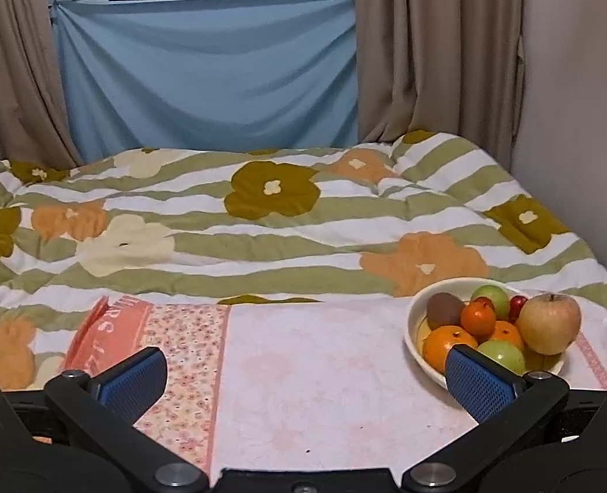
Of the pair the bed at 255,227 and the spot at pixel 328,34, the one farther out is the spot at pixel 328,34.
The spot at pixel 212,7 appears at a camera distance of 54.3 inches.
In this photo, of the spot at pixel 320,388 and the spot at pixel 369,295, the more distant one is the spot at pixel 369,295.
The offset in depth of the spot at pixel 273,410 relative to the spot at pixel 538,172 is -38.2 inches.
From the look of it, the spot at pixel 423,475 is 2.4 inches from the camera.
